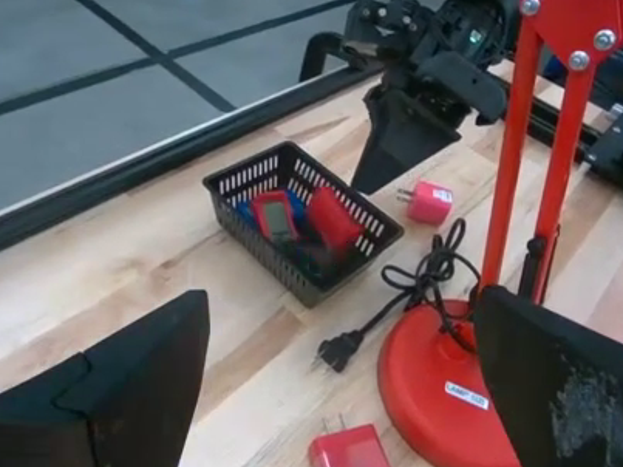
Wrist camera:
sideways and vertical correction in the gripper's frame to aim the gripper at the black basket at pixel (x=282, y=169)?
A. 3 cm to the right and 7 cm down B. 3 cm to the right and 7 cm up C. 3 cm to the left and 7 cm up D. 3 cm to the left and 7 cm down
D.
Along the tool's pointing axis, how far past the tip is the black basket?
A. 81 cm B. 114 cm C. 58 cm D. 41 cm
D.
